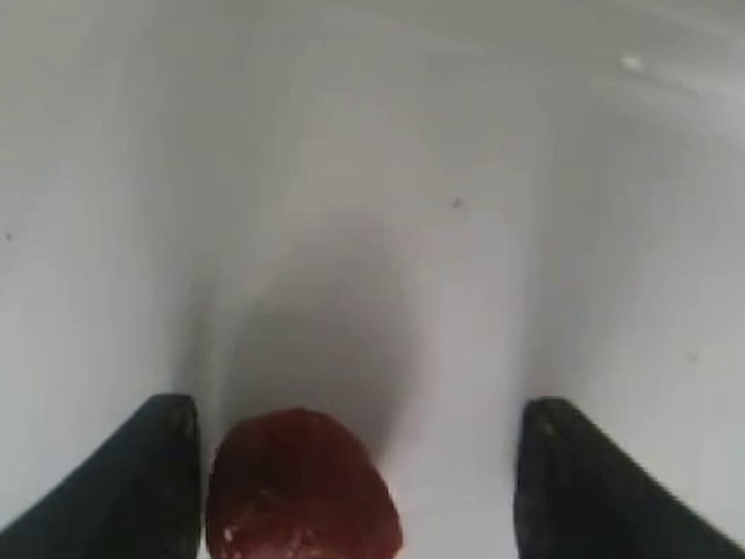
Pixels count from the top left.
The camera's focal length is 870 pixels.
Aiming the tool tip at the reddish date without moving forward requires 0.6 centimetres to the left and 0.2 centimetres down.
Aiming the tool tip at the white tray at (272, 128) without moving forward requires 1.2 centimetres to the left and 3.8 centimetres up.
The axial distance from the jaws to the white tray is 2.9 centimetres.
